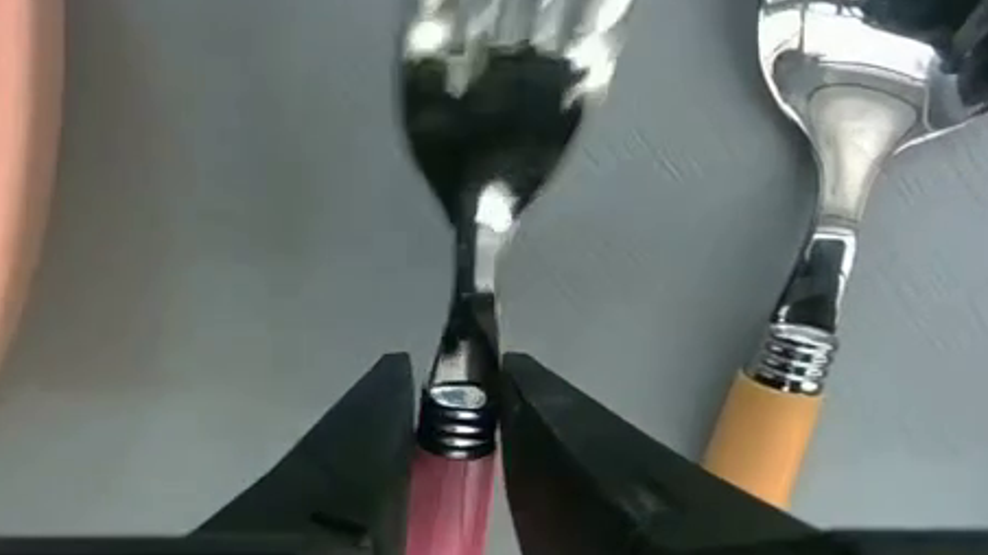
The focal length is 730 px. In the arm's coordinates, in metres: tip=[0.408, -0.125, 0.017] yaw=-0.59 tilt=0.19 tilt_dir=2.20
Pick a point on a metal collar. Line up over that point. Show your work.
Metal collar: at (453, 414)
Where the gripper would land: (482, 396)
Error right in the image ~ -0.004 m
Error up in the image ~ 0.000 m
Image right, in the arm's axes = (cos(yaw), sin(yaw)) = (cos(-0.59), sin(-0.59)) = (0.831, -0.556)
Image up, in the arm's axes = (-sin(yaw), cos(yaw)) = (0.556, 0.831)
Move = error right * image right + error up * image up = -0.004 * (0.831, -0.556) + 0.000 * (0.556, 0.831) = (-0.003, 0.002) m
New position = tip + move = (0.408, -0.125) + (-0.003, 0.002) = (0.405, -0.123) m
Length of the move = sqrt((-0.003)**2 + 0.002**2) = 0.004 m
Lined up already (within 0.02 m)? 0.004 < 0.02, so yes
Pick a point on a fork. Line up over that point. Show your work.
Fork: at (506, 33)
Where the gripper would land: (482, 396)
Error right in the image ~ 0.000 m
Error up in the image ~ 0.052 m
Image right, in the arm's axes = (cos(yaw), sin(yaw)) = (cos(-0.59), sin(-0.59)) = (0.831, -0.556)
Image up, in the arm's axes = (-sin(yaw), cos(yaw)) = (0.556, 0.831)
Move = error right * image right + error up * image up = 0.000 * (0.831, -0.556) + 0.052 * (0.556, 0.831) = (0.029, 0.043) m
New position = tip + move = (0.408, -0.125) + (0.029, 0.043) = (0.437, -0.082) m
Length of the move = sqrt(0.029**2 + 0.043**2) = 0.052 m
Lined up already (within 0.02 m)? 0.052 >= 0.02, so no
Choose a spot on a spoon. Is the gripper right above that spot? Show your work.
Spoon: at (879, 33)
Where the gripper would land: (482, 396)
Error right in the image ~ 0.055 m
Error up in the image ~ 0.053 m
Image right, in the arm's axes = (cos(yaw), sin(yaw)) = (cos(-0.59), sin(-0.59)) = (0.831, -0.556)
Image up, in the arm's axes = (-sin(yaw), cos(yaw)) = (0.556, 0.831)
Move = error right * image right + error up * image up = 0.055 * (0.831, -0.556) + 0.053 * (0.556, 0.831) = (0.075, 0.013) m
New position = tip + move = (0.408, -0.125) + (0.075, 0.013) = (0.483, -0.112) m
Length of the move = sqrt(0.075**2 + 0.013**2) = 0.076 m
Lined up (within 0.02 m)? 0.076 >= 0.02, so no
